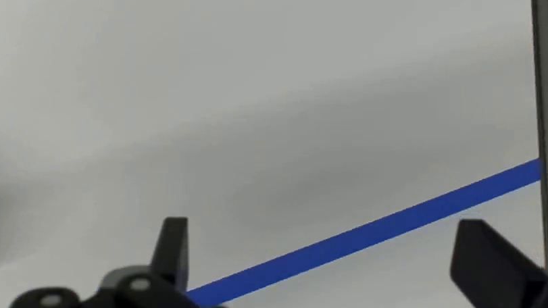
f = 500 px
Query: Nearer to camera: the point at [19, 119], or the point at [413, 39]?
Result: The point at [19, 119].
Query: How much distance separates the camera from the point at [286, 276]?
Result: 44.9 cm.
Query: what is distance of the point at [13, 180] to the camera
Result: 35.0 cm.
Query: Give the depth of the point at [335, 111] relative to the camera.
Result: 41.8 cm.
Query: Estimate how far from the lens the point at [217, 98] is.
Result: 38.3 cm.
